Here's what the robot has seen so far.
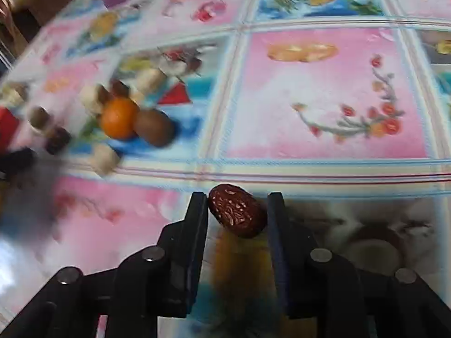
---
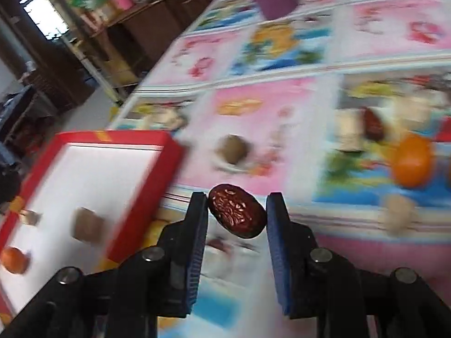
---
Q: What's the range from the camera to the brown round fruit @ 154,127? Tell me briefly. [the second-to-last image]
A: 17.8 centimeters or so.
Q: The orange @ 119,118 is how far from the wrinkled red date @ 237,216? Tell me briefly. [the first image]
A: 11.8 centimeters
